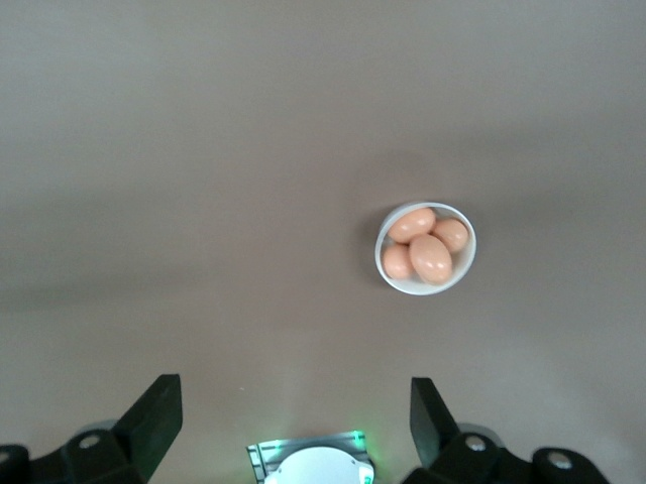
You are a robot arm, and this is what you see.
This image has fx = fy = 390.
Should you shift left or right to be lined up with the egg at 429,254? right
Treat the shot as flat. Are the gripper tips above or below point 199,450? above
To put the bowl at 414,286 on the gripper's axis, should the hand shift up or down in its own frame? down
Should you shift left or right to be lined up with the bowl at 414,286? right
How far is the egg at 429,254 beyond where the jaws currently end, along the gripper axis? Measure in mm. about 278 mm
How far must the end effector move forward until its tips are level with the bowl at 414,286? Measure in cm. about 31.9 cm
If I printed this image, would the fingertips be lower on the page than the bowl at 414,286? yes
